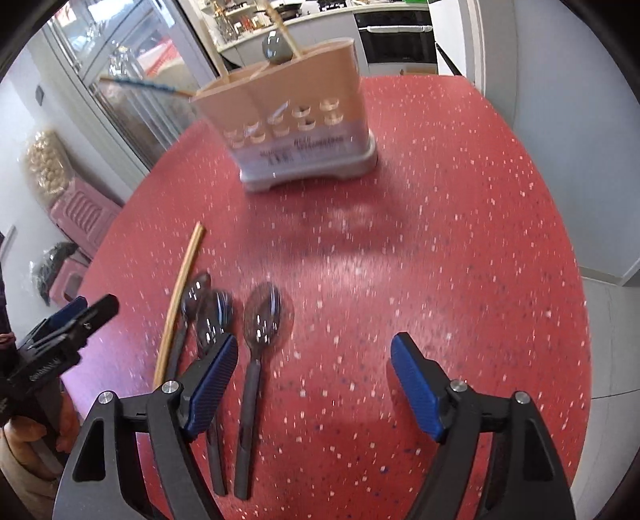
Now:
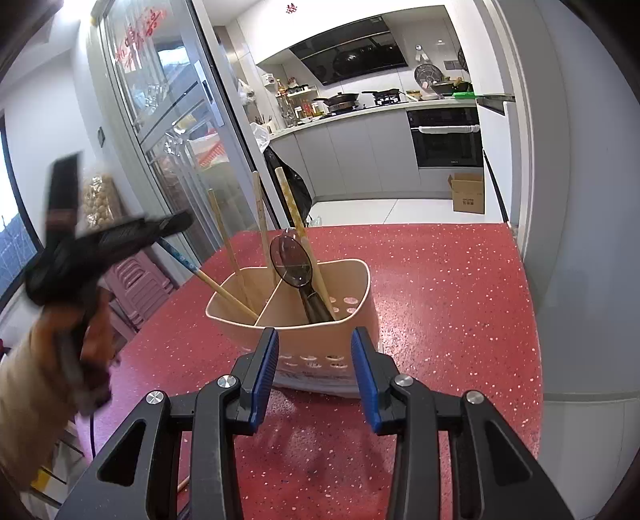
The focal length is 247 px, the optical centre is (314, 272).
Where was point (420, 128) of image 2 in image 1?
[369, 28]
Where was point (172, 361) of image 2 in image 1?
[143, 233]
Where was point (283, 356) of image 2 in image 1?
[270, 126]
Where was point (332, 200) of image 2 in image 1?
hidden
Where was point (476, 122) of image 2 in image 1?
[427, 22]
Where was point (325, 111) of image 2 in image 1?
[266, 23]
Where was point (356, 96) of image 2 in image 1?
[299, 5]
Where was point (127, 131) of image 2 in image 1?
[67, 76]
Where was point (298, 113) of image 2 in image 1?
[238, 29]
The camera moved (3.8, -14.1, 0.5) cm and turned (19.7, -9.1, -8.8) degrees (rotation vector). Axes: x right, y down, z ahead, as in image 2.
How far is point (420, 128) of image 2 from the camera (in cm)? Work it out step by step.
Same point in image 1: (369, 28)
Lens distortion: too large to triangulate
Depth ≈ 141.3 cm
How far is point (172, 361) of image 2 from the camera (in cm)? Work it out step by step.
Same point in image 1: (143, 233)
Lens distortion: too large to triangulate
Depth ≈ 37.6 cm
